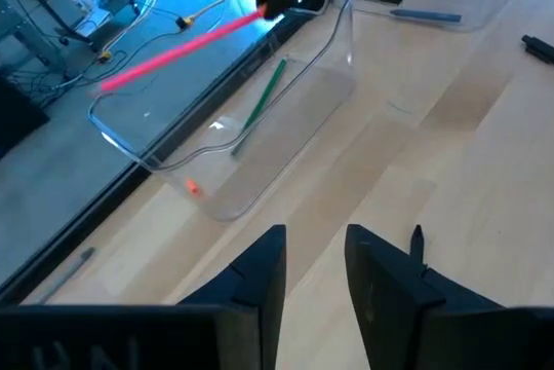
the blue pen seen at 444,19 in-plane end effector correction	18 cm right, 11 cm up
the blue pen seen at 444,19 forward offset from the jaw tips along the gripper's pointing direction	35 cm
up/down move to align with the black pen seen at 539,47 (tool frame)	8 cm up
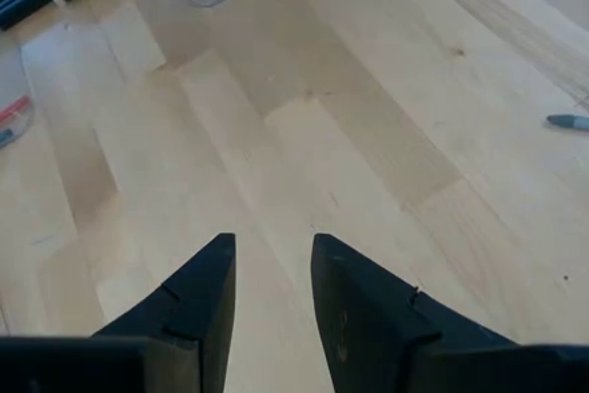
the red pencil seen at 23,102 forward offset from the jaw tips along the gripper's pointing direction	36 cm
